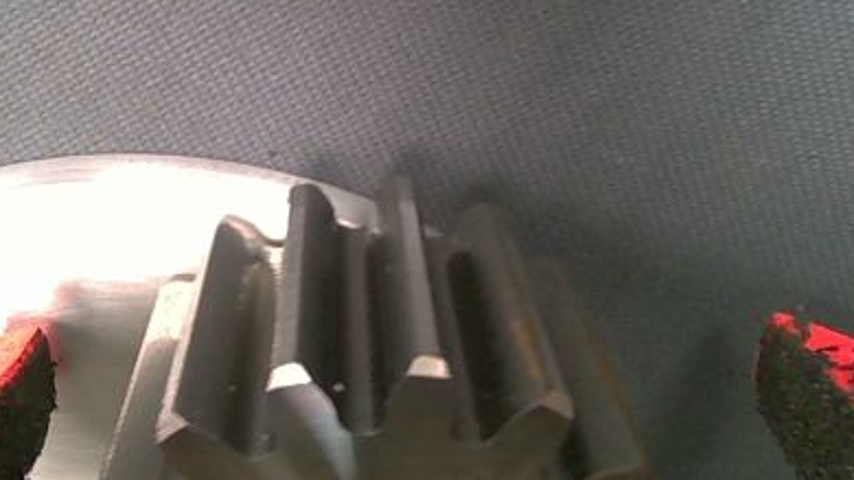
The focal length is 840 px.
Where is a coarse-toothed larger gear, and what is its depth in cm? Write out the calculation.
Pixel: (377, 456)
Opposite edges: (121, 420), (627, 420)
Size in the image = 627 − 121 = 506 px
Real size ≈ 4.5 cm
Depth = focal length × real size / size in the image = 840 × 4.5 / 506 = 7.5 cm
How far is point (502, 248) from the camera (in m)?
0.085
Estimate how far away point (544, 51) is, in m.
0.092
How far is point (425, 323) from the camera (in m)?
0.071
